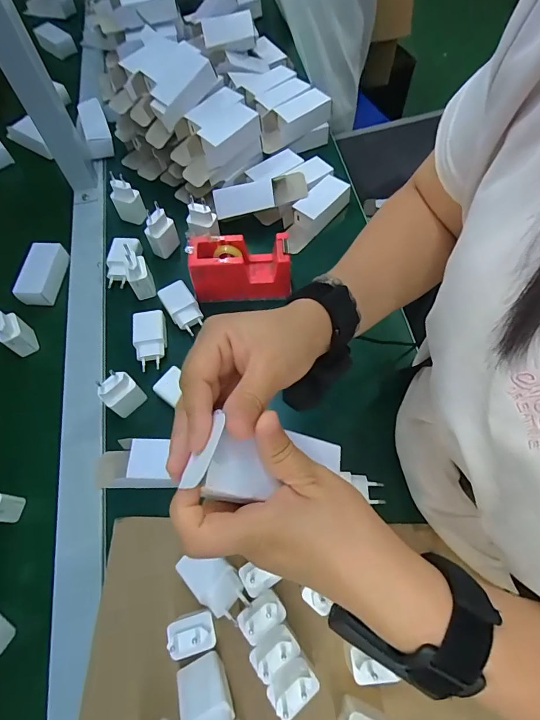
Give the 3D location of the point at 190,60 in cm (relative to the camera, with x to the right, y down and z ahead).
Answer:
(-11.5, -43.2, 55.1)

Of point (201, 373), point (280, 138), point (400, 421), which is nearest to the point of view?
point (201, 373)

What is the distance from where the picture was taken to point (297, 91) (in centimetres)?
63.0

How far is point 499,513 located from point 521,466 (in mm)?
47

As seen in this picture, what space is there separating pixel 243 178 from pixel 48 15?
2.807 feet

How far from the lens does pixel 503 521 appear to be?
0.723 feet

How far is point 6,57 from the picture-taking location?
492 mm

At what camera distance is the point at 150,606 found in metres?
0.418

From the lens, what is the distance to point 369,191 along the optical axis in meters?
0.897

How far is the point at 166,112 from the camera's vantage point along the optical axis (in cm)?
54.6

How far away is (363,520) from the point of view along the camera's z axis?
20.3 centimetres

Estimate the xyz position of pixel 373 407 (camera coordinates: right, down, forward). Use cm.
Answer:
(12.6, 5.8, 47.8)

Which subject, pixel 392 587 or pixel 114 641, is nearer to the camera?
pixel 392 587

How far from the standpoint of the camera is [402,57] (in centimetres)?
137.2

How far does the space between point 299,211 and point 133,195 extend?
24.8 cm

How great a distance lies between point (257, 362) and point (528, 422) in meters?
0.138

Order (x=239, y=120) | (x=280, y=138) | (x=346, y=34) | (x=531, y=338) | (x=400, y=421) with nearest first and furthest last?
(x=531, y=338) → (x=400, y=421) → (x=239, y=120) → (x=280, y=138) → (x=346, y=34)

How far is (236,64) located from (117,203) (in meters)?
0.359

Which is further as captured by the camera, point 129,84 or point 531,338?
point 129,84

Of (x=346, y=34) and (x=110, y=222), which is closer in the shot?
(x=110, y=222)

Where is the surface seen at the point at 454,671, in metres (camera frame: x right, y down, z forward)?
(0.087, 0.148, 0.186)

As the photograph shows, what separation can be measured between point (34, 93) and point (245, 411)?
2.038 ft

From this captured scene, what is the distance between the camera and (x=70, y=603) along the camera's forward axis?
40.4 centimetres
